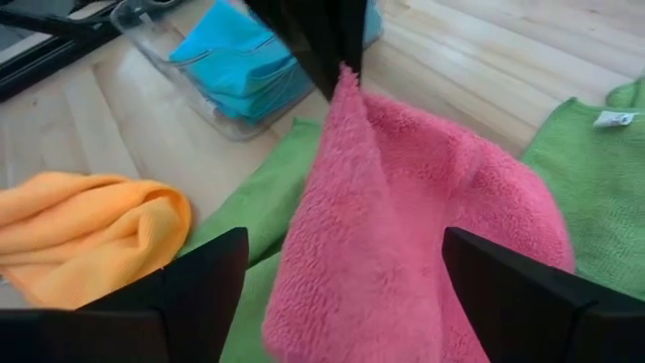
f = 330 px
Q1. If the camera image were accidentally flipped horizontally twice, which side of the gripper would the white sewn-in tag at 610,119 be on, right or left?
1) left
2) right
A1. 2)

Q2. Suppose the image is cut down the middle and the two halves trade places. Would the white sewn-in tag at 610,119 then sit in the left-hand half?
1) no
2) yes
A2. 2)

